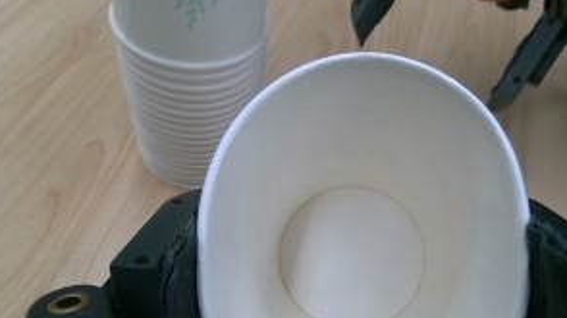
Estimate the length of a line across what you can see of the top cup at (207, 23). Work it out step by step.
Actual size: about 6.2 cm
Opposite edges: (116, 23), (265, 23)
Size in the image = 265 - 116 = 149 px
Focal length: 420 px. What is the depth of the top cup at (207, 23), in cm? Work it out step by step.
Depth = focal length * actual size / size in the image = 420 * 6.2 / 149 = 17.5 cm
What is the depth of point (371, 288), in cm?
13.3
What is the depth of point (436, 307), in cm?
11.1
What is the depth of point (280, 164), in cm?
10.7
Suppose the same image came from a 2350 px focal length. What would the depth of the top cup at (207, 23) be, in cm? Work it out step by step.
Depth = focal length * actual size / size in the image = 2350 * 6.2 / 149 = 97.8 cm
